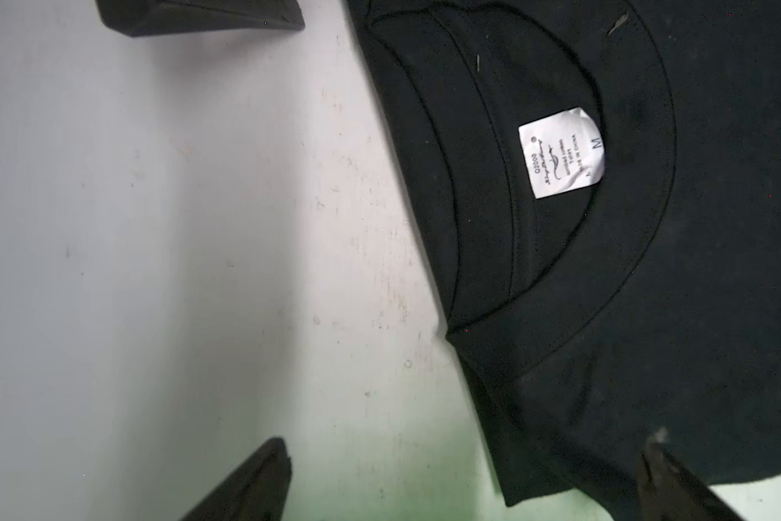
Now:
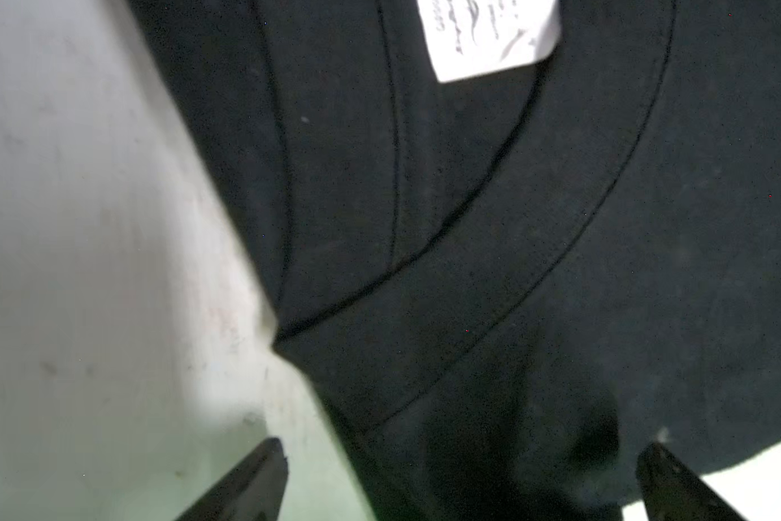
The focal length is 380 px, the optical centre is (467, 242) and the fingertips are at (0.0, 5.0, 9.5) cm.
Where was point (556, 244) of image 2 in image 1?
[609, 289]
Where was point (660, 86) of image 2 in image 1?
[670, 195]
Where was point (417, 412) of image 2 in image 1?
[523, 384]
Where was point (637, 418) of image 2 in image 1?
[677, 414]
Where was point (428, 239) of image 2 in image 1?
[531, 282]
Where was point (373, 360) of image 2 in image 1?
[498, 348]
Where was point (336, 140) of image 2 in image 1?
[483, 230]
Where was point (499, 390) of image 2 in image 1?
[574, 379]
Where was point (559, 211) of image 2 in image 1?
[609, 268]
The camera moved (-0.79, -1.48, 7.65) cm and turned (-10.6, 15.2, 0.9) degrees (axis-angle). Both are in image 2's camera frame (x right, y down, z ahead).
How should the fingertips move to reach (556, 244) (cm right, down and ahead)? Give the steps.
Match in image 1: (609, 289)
Lens distortion: small
Corrected for the turn = (609, 289) rotated by (10.6, -15.2, -0.9) degrees = (502, 216)
Parallax in x = 502 - 556 = -54 px
Pixels from centre = 502 - 467 = 35 px
Depth = (focal length * move right - pixels from centre * move ahead) / parallax = (380 * (-0.79) - 35 * 7.65) / (-54) = (-300.2 - 267.75) / (-54) = -567.95 / (-54) = 10.5 cm
Right of the camera = (x - centre x) * depth / focal length = (556 - 467) * 10.5 / 380 = 2.5 cm
Down from the camera = (y - centre y) * depth / focal length = (244 - 242) * 10.5 / 380 = 0.1 cm
Offset = (right, down, depth) - fingertips = (2.5, 0.1, 10.5) - (0.0, 5.0, 9.5) = (2.5, -4.9, 1.0) cm
Between the fingers? no
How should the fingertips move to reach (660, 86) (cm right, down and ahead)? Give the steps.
Match in image 1: (670, 195)
Lens distortion: small
Corrected for the turn = (670, 195) rotated by (10.6, -15.2, -0.9) degrees = (558, 127)
Parallax in x = 558 - 660 = -102 px
Pixels from centre = 558 - 467 = 91 px
Depth = (focal length * move right - pixels from centre * move ahead) / parallax = (380 * (-0.79) - 91 * 7.65) / (-102) = (-300.2 - 696.15) / (-102) = -996.35 / (-102) = 9.8 cm
Right of the camera ≈ 5.0 cm
Down from the camera ≈ -3.7 cm
Offset = (right, down, depth) - fingertips = (5.0, -3.7, 9.8) - (0.0, 5.0, 9.5) = (5.0, -8.7, 0.3) cm
Between the fingers? no
